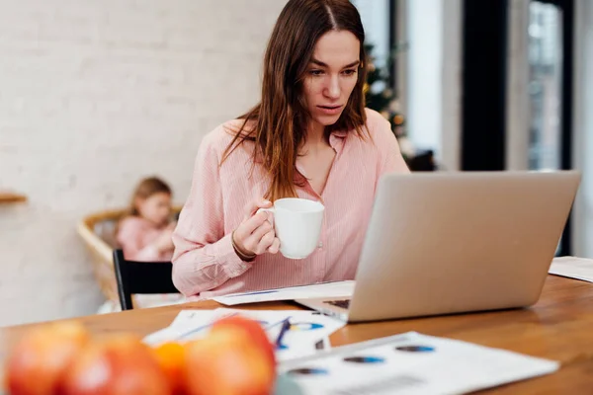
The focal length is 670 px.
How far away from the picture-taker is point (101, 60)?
3139mm

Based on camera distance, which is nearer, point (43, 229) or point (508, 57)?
point (43, 229)

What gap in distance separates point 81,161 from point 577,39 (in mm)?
3957

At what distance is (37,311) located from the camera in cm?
308

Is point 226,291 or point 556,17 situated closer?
point 226,291

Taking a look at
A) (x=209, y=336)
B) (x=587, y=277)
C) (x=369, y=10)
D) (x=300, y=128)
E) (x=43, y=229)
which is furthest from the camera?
(x=369, y=10)

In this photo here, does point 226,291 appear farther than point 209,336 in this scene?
Yes

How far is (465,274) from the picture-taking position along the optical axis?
943 millimetres

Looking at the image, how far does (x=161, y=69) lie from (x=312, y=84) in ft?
6.84

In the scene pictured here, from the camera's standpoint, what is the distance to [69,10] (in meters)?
3.05

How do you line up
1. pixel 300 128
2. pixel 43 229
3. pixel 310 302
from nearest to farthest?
pixel 310 302 < pixel 300 128 < pixel 43 229

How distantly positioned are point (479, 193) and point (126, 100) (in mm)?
2603

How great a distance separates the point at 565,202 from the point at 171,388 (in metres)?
0.68

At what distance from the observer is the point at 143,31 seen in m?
3.25

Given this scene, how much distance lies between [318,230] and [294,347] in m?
0.30

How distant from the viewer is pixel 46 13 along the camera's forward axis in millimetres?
2994

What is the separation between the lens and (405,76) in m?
4.70

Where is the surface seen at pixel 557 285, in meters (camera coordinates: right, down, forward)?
(0.47, 0.16, 1.22)

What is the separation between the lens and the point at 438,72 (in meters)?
4.56

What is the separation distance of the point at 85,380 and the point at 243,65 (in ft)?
10.7

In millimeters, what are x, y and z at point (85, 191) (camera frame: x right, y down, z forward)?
(-986, -30, 3145)

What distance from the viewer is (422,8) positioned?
470cm

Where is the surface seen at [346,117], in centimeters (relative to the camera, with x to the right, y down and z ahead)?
(12, -19, 156)
